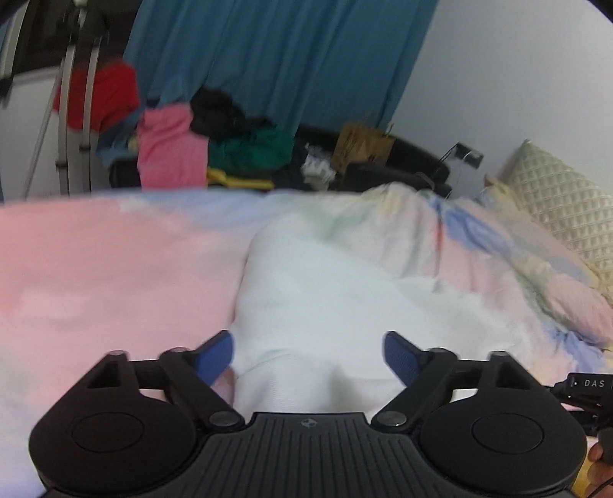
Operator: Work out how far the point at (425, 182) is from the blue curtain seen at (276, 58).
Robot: That's roughly 1.039 m.
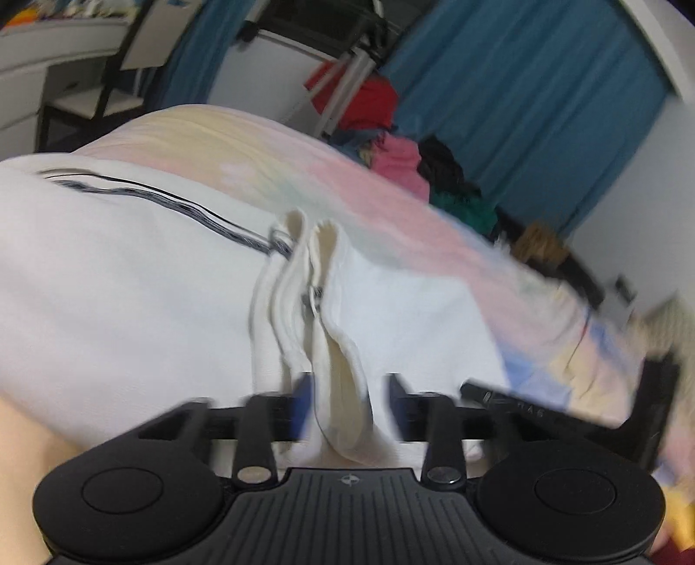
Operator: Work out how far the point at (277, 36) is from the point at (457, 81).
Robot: That's roughly 1.014 m.
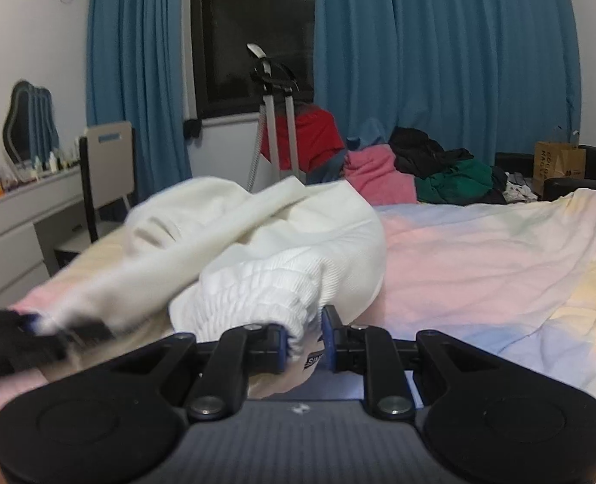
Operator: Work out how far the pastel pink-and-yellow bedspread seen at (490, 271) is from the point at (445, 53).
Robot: That's roughly 1.525 m.
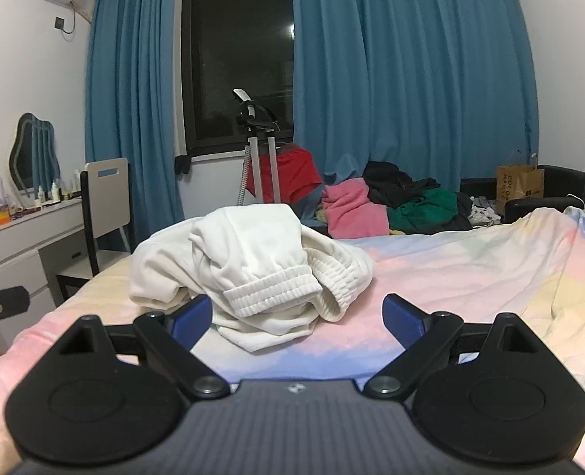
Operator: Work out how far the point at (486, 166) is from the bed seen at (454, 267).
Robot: That's roughly 1.468 m.
